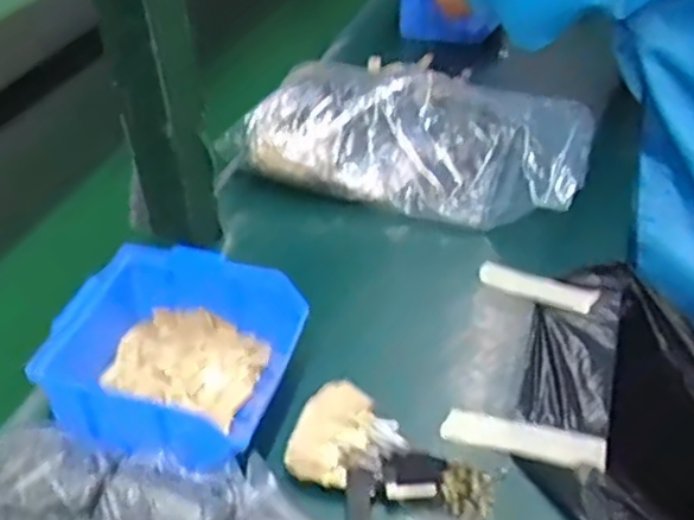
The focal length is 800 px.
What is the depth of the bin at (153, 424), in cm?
51.1
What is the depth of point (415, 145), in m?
0.69
